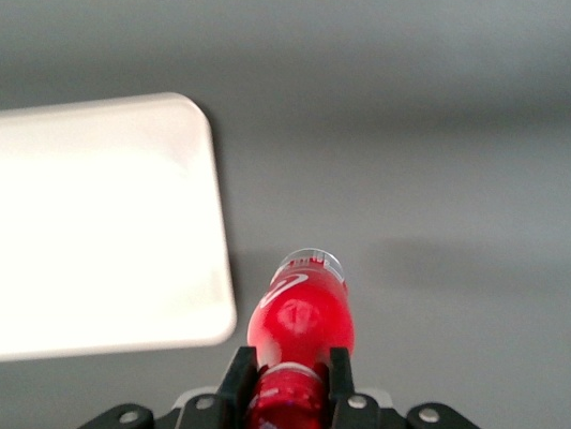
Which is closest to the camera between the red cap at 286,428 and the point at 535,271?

The red cap at 286,428.

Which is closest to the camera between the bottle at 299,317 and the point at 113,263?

The bottle at 299,317.

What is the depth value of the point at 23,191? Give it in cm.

46.4 cm.

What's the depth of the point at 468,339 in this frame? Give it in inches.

17.6 in.

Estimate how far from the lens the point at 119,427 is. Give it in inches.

4.0 in.

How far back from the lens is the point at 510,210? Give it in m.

0.423 m.

